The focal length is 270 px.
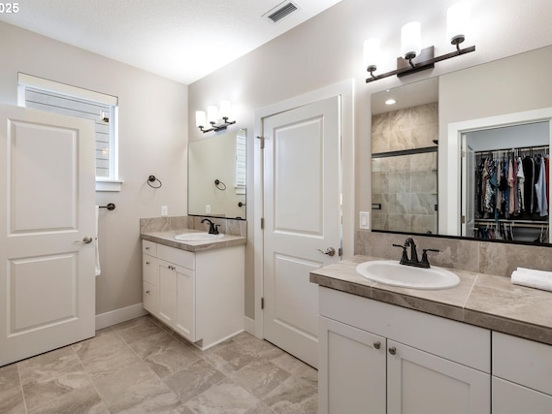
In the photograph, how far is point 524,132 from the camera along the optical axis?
1.24 meters

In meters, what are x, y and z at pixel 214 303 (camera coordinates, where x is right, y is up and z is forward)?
(-0.53, -0.85, 2.37)

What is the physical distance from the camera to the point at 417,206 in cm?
160

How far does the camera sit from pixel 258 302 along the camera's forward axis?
2.45m

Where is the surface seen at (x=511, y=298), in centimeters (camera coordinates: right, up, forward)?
(94, -36, 103)

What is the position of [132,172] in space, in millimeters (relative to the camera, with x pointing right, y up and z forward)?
(-1522, 372, 2910)

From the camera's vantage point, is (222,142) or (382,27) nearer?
(382,27)

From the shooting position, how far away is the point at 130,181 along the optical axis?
2895 mm

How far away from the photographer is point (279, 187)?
2.29 meters

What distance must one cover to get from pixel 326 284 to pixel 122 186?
244cm

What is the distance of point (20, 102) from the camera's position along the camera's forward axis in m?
2.35

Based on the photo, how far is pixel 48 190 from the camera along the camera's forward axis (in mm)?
2282

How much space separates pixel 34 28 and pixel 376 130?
289 centimetres

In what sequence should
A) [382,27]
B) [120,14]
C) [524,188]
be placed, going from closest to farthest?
1. [524,188]
2. [382,27]
3. [120,14]

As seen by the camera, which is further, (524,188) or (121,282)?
(121,282)

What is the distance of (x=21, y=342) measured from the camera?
7.17 feet

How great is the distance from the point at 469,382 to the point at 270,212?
170cm

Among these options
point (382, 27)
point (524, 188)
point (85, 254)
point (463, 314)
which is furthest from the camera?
point (85, 254)

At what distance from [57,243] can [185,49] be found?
6.76 feet

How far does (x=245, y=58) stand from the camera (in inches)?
102

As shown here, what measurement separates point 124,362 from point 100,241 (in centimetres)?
119

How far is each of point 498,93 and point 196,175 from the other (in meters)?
2.83

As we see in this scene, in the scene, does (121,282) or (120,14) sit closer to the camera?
(120,14)
